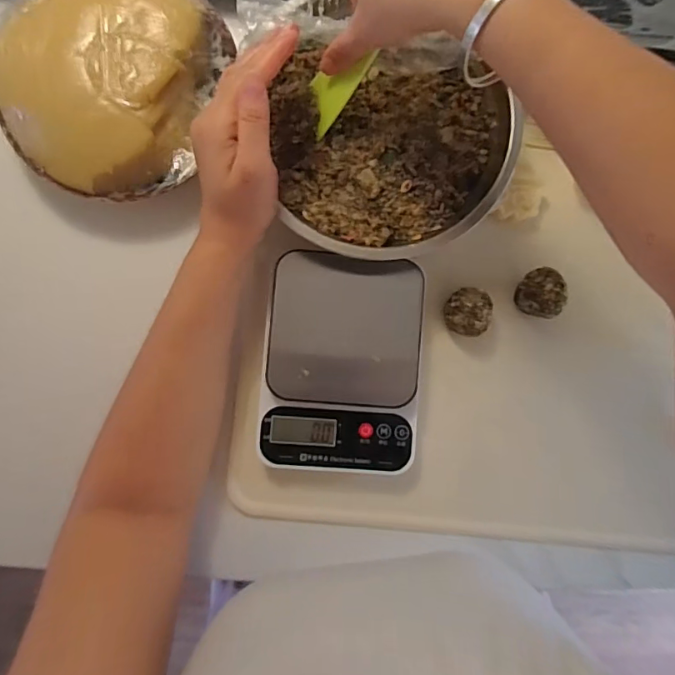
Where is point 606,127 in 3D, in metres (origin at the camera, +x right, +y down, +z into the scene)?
(0.129, -0.100, 0.237)

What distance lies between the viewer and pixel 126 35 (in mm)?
373

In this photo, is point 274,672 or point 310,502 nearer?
point 274,672

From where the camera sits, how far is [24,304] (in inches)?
19.96

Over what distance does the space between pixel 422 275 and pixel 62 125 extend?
11.80 inches

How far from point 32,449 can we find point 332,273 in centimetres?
37.8

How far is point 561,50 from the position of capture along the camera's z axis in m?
0.240

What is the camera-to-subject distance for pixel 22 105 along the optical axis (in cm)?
37.3

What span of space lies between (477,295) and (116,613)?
1.112ft

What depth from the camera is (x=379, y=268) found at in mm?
409

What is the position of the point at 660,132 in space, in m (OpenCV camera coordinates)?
(0.144, -0.091, 0.220)

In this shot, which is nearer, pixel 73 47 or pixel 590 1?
pixel 73 47

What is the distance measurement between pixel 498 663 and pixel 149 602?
0.216 metres

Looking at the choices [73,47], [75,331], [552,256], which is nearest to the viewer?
[73,47]

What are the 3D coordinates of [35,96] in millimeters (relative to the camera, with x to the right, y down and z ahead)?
(-226, -181, 371)

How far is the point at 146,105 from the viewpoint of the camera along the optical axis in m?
0.376

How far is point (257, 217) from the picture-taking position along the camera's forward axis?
348 millimetres

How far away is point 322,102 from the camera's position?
38.1 centimetres

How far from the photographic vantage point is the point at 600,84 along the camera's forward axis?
0.769 ft

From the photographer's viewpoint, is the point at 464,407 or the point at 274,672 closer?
the point at 274,672

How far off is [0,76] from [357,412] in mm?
375

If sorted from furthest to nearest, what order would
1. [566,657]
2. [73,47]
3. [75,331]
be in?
[75,331] > [73,47] > [566,657]

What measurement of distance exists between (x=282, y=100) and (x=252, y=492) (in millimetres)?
322
